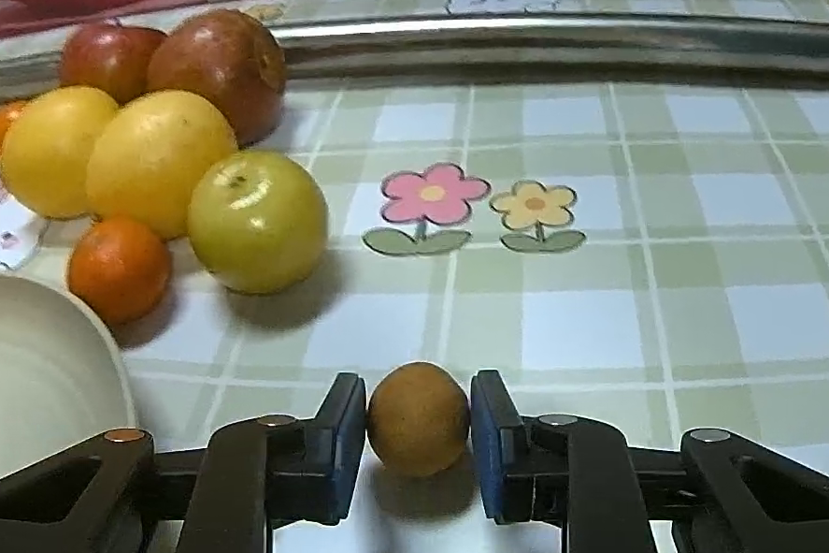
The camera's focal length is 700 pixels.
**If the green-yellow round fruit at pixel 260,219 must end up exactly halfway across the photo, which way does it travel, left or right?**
Right.

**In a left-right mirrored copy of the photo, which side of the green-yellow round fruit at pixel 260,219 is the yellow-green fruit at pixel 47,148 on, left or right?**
Right.

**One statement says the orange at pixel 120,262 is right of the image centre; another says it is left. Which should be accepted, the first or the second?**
The second.

